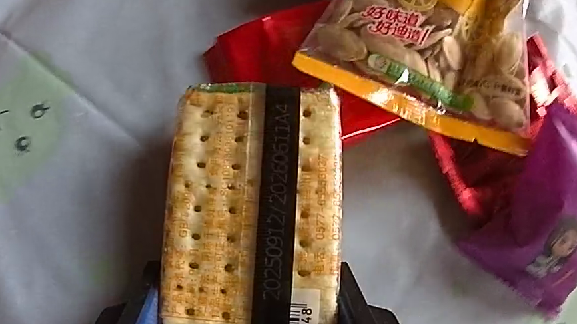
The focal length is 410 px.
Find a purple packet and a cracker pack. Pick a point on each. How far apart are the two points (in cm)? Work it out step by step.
Purple packet: at (548, 225), depth ≈ 10.0 cm
Cracker pack: at (248, 205), depth ≈ 10.4 cm
Gap across the image ≈ 9.3 cm
Depth gap = 10.4 − 10.0 = 0.4 cm
Straight-line distance = √(gap across the image² + depth gap²) = √(9.3² + 0.4²) = 9.3 cm
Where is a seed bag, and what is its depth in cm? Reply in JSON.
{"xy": [436, 12], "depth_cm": 11.4}
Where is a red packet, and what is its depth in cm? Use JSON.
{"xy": [268, 46], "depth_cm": 13.9}
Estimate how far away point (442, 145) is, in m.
0.130
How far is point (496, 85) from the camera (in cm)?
11.1
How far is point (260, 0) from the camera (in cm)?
16.2
